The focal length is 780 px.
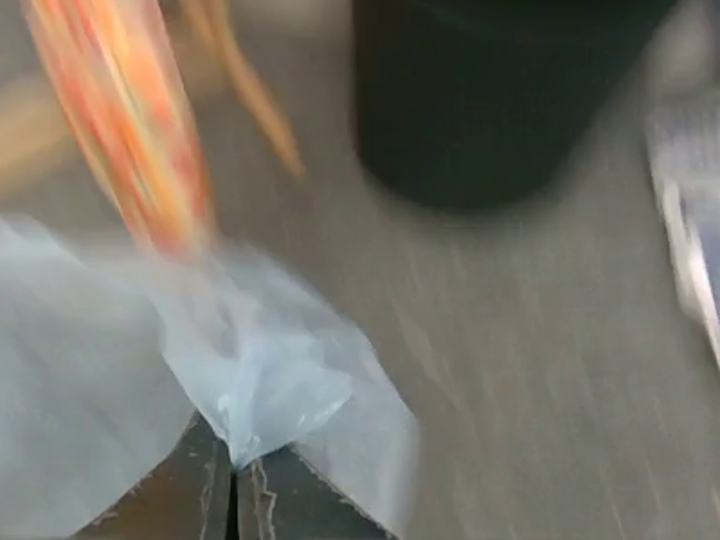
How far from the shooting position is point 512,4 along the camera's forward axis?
417 millimetres

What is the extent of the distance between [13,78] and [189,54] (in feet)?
0.550

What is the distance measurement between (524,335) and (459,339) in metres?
0.049

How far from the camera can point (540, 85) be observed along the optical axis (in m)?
0.490

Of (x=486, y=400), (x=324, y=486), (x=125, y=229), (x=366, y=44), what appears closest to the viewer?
(x=324, y=486)

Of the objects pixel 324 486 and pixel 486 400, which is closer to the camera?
pixel 324 486

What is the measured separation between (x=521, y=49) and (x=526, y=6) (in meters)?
0.036

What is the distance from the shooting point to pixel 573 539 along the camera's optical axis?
55.0 centimetres

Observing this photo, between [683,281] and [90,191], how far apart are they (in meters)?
0.481

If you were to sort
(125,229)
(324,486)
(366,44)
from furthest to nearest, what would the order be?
(125,229) > (366,44) > (324,486)

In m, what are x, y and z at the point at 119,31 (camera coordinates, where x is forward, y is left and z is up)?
(0.376, 0.118, 0.117)

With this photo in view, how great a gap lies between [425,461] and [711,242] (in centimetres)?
27.8

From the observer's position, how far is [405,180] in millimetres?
627

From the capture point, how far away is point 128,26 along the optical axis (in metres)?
0.374

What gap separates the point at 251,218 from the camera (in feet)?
2.117

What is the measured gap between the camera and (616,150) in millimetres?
693

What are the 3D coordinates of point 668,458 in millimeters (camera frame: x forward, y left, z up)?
(581, -216, -134)

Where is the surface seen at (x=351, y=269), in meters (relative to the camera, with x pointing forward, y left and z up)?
(0.630, 0.009, 0.000)

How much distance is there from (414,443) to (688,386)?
0.206 metres

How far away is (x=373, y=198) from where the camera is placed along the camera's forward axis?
660 millimetres

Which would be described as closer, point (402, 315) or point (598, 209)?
point (402, 315)

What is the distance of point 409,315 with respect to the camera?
615 mm

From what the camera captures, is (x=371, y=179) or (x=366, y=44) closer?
(x=366, y=44)
